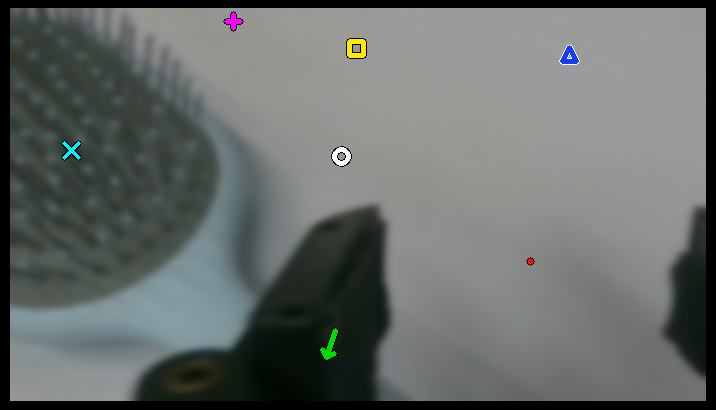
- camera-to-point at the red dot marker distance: 6.4 in
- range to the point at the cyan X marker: 6.3 in
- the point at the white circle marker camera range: 7.4 in
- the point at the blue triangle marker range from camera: 8.0 in
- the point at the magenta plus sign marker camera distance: 8.9 in
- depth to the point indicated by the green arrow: 2.7 in
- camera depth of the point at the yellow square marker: 8.4 in
